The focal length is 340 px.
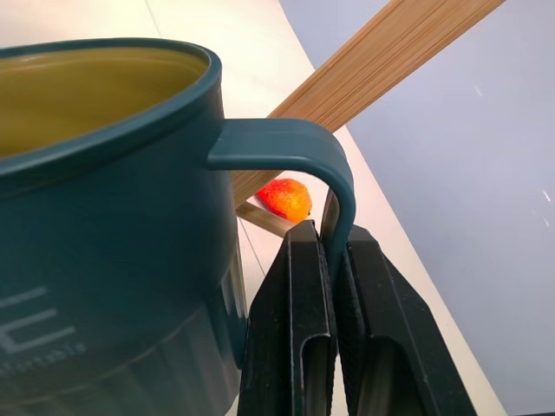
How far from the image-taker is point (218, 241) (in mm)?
77

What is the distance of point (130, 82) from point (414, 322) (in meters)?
0.094

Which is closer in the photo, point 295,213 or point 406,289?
point 406,289

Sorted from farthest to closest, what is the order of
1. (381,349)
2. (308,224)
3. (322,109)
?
1. (322,109)
2. (308,224)
3. (381,349)

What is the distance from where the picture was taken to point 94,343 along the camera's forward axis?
0.225 ft

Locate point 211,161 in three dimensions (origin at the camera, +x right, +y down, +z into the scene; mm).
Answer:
(-12, -9, 67)

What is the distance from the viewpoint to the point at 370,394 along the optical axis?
64mm

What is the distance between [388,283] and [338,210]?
1.8 cm

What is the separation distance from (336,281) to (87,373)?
0.057 metres

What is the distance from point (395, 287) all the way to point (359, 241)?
0.014 meters

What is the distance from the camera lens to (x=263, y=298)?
6.8 cm

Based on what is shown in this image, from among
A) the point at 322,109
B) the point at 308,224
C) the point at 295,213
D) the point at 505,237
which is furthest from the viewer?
the point at 505,237

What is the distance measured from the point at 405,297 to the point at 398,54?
0.092 metres

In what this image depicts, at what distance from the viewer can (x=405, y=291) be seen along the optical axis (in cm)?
6.7

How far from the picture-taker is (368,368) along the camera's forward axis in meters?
0.062

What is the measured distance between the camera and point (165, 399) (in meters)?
0.084

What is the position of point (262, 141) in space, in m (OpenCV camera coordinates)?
(-0.002, -0.013, 0.070)

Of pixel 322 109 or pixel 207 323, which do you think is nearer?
pixel 207 323

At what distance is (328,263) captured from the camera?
0.077 m

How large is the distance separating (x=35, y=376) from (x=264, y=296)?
48 mm

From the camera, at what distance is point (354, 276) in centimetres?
7.1

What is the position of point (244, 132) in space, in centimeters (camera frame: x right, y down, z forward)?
(-0.6, -1.6, 7.2)

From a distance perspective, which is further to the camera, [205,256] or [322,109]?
[322,109]
